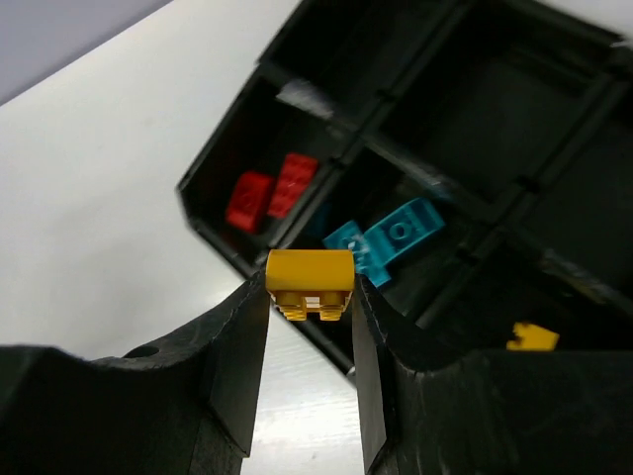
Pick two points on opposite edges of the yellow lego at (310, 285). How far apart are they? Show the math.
Physical span ~ 2.5 cm
Endpoints: (310, 250), (310, 311)
Apparent span = 311 - 250 = 61 px
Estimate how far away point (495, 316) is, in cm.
32.3
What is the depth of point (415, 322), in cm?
27.5
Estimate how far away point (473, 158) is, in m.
0.339
